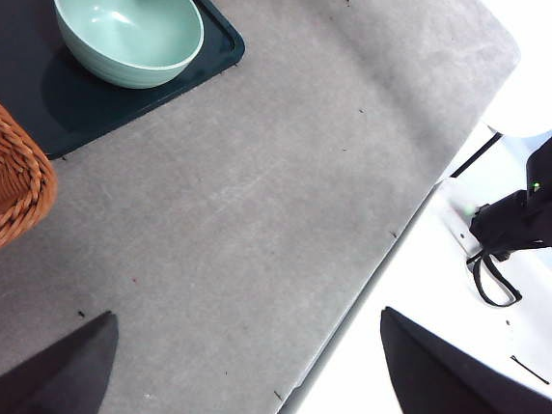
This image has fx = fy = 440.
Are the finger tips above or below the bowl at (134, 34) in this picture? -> The finger tips appear below the bowl at (134, 34) in the picture.
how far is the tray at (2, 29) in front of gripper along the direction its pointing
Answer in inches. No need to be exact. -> Counting only the direction the gripper points, the tray at (2, 29) is ahead of the jaw tips by 11 in.
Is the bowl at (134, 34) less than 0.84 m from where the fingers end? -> yes
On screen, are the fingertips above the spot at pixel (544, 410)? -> Yes.
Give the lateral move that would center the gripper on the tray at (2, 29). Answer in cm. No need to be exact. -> I need to move sideways to line up with the tray at (2, 29), and the move is 21 cm to the left.
